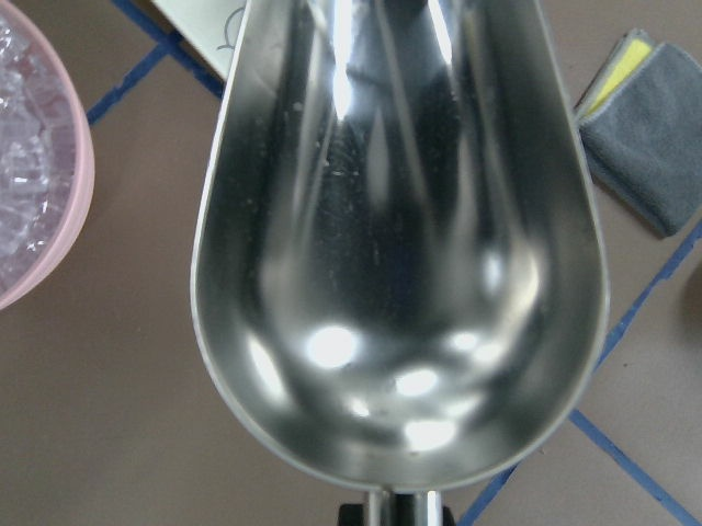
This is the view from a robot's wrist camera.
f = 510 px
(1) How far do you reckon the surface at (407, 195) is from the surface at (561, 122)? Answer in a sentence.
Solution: The surface at (561, 122) lies at a distance from the surface at (407, 195) of about 51 mm.
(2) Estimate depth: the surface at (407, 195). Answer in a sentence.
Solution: The distance between the camera and the surface at (407, 195) comes out to 159 mm.
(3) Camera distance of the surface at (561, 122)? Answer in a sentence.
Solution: The photo places the surface at (561, 122) at a depth of 154 mm.
